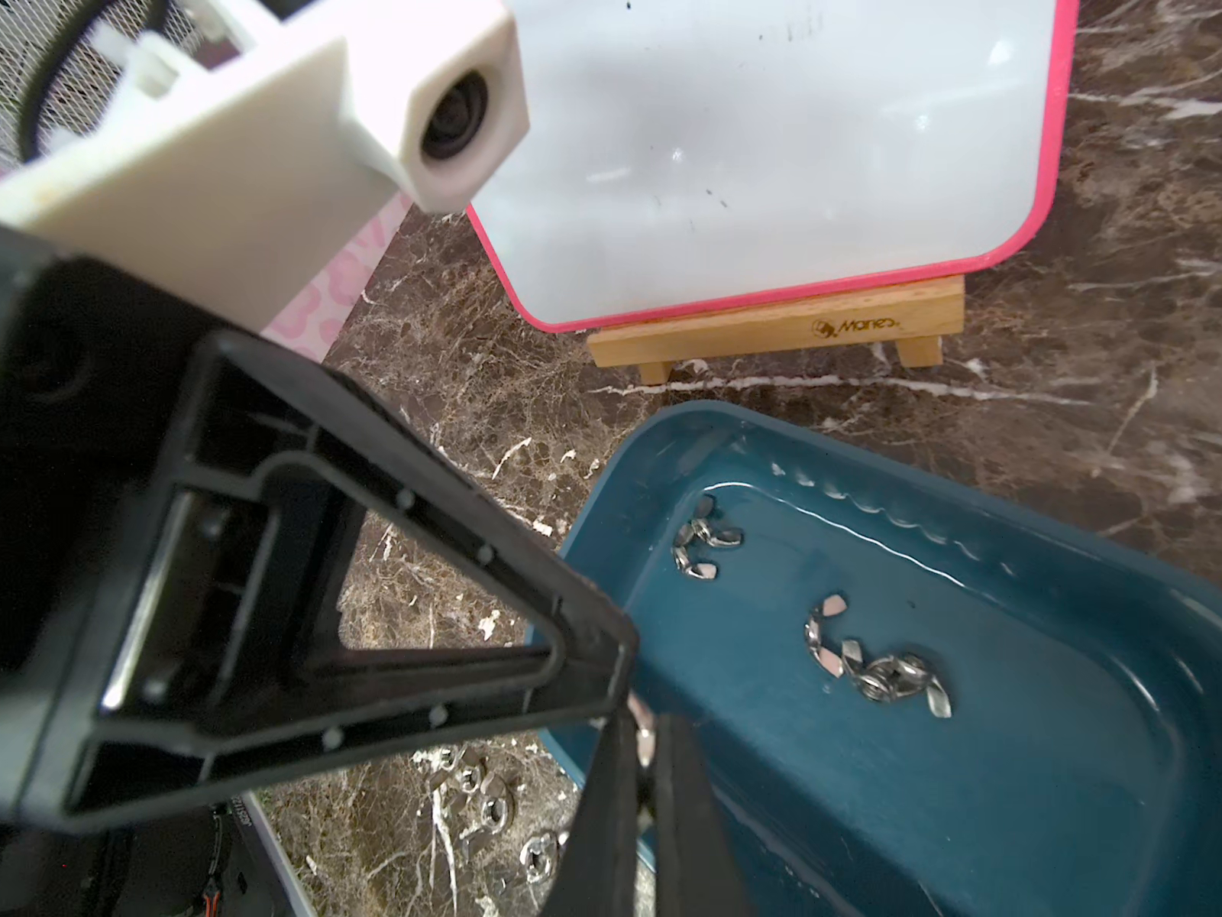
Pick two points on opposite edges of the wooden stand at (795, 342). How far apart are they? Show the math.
Real size ≈ 16.0 cm
Edge pixels: (637, 366), (963, 317)
Size in the image = √((963 - 637)² + (366 - 317)²) = 330 px
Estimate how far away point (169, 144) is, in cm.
7.7
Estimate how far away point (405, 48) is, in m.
0.08
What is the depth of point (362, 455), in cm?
8.2
